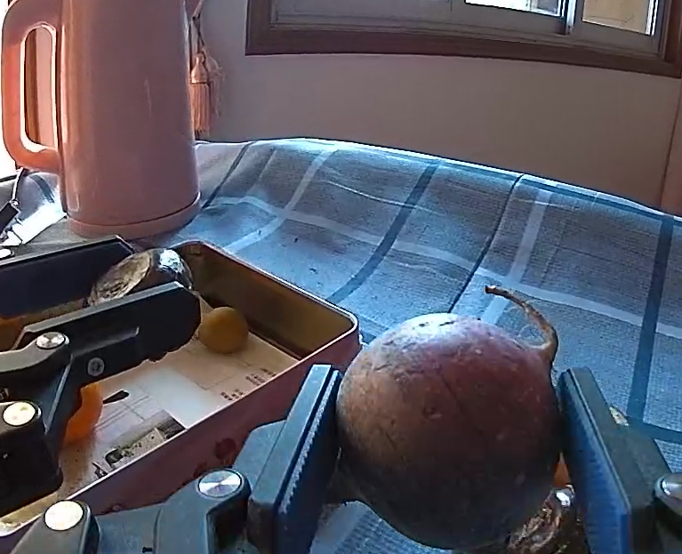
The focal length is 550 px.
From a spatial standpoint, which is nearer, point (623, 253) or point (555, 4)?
point (623, 253)

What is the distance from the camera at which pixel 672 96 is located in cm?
191.3

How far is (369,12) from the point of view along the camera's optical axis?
1.278 metres

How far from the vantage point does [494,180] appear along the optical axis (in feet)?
1.433

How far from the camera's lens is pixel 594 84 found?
66.14 inches

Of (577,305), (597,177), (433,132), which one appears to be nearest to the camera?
(577,305)

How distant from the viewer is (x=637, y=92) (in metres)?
1.803

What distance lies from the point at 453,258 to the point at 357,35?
3.347 feet

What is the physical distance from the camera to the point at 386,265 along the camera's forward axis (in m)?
0.405

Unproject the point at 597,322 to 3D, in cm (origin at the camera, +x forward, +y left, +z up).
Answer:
(33.5, -16.9, -3.2)

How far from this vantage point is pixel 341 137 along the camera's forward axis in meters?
1.347

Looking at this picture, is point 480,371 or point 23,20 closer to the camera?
point 480,371

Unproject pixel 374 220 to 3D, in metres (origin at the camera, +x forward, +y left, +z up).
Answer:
(0.442, -0.027, 0.045)

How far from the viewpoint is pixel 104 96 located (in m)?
0.413

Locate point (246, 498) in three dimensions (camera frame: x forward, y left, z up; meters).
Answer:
(0.081, 0.016, -0.035)

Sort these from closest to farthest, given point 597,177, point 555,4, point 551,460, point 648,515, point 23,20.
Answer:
point 648,515
point 551,460
point 23,20
point 555,4
point 597,177

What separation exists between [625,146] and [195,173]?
1910 millimetres

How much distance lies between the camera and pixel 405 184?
460 millimetres

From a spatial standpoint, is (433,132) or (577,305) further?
(433,132)

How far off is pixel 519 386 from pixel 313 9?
51.07 inches

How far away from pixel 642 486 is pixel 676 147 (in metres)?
2.410

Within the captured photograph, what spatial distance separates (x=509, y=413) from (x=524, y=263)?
314mm

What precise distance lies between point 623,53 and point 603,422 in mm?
2062
